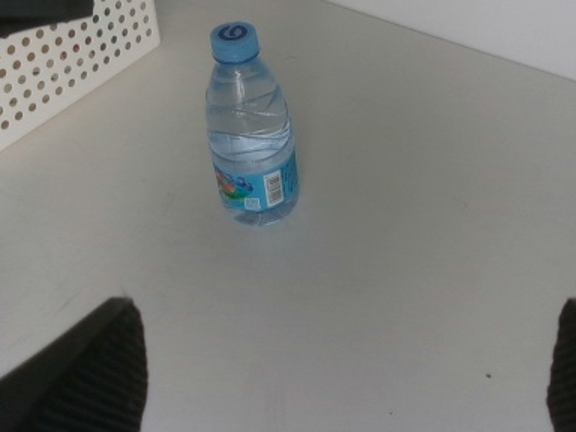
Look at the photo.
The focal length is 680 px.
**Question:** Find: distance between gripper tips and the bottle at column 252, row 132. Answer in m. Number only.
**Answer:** 0.364

